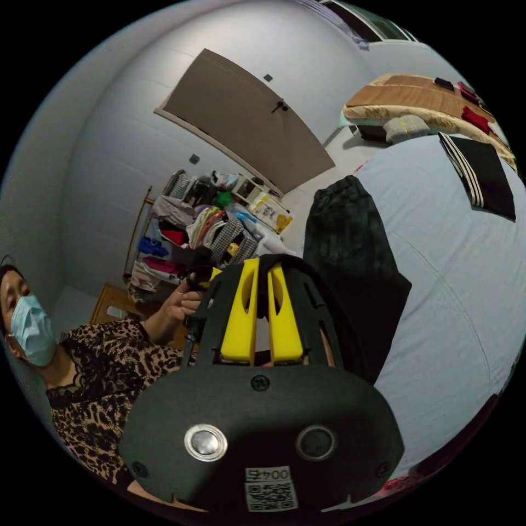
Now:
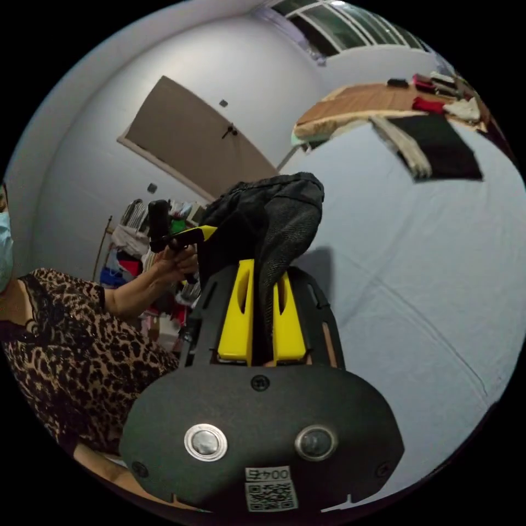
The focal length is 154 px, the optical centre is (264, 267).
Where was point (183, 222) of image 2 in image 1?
[228, 193]
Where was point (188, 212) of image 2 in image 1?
[234, 184]
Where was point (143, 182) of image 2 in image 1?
[185, 153]
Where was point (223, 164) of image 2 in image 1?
[270, 138]
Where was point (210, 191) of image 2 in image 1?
[254, 165]
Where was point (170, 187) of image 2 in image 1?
[214, 159]
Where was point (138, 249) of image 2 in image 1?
[182, 219]
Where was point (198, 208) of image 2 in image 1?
[244, 181]
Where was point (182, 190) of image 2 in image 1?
[226, 162]
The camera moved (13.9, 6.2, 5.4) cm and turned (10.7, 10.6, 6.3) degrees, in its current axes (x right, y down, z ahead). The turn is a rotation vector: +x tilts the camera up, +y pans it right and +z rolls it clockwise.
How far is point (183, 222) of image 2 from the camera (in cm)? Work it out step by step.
Same point in image 1: (228, 193)
Lens distortion: too large to triangulate
Estimated depth ≈ 152.5 cm
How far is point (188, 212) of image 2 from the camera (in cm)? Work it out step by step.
Same point in image 1: (234, 184)
Lens distortion: too large to triangulate
Estimated depth ≈ 159.6 cm
